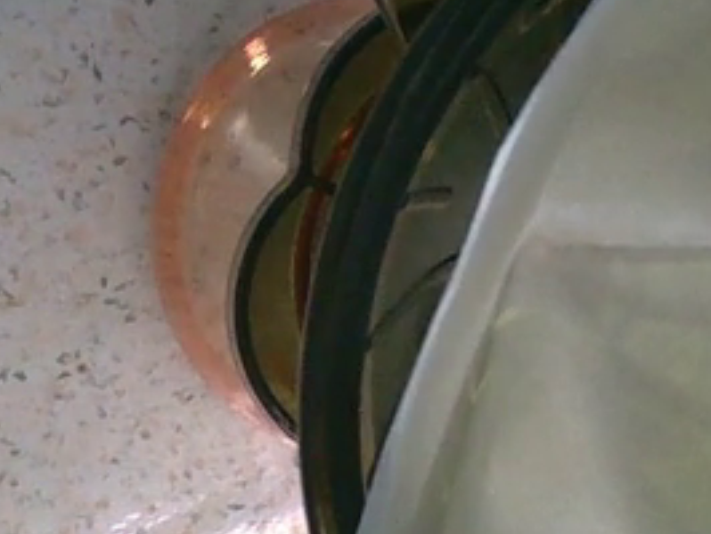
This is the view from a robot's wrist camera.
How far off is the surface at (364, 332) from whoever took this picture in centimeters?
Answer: 8.1 cm from the camera.
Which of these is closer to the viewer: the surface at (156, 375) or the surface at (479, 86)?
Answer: The nearer one is the surface at (479, 86).
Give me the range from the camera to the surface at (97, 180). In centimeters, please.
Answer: Depth: 23.3 cm.
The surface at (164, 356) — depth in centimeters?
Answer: The surface at (164, 356) sits about 24.2 cm away.
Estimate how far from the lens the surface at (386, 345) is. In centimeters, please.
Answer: I'd say 8.4 cm.
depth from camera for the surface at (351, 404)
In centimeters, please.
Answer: Somewhere near 8.2 cm.
